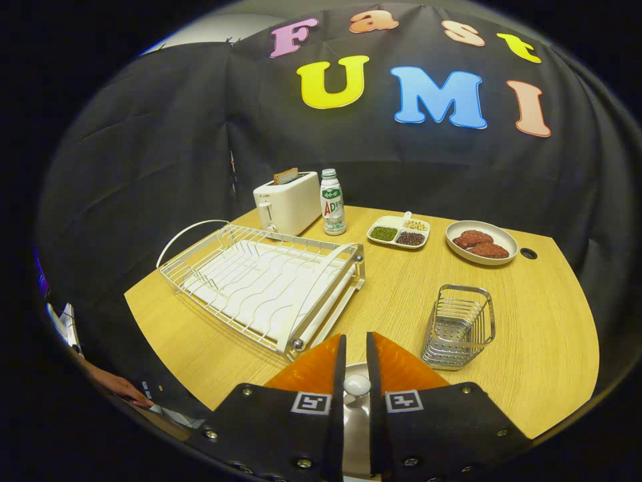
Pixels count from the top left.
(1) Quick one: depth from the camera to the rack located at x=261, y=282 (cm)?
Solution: 44.9 centimeters
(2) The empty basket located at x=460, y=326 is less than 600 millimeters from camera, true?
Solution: Yes
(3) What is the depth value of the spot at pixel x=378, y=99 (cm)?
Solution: 60.9 centimeters
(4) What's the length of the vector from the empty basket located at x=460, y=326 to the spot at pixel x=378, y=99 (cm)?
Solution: 81.7 centimeters
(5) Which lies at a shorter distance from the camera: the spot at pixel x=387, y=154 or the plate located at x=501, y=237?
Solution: The plate located at x=501, y=237
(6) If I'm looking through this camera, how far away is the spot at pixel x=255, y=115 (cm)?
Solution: 79.9 centimeters
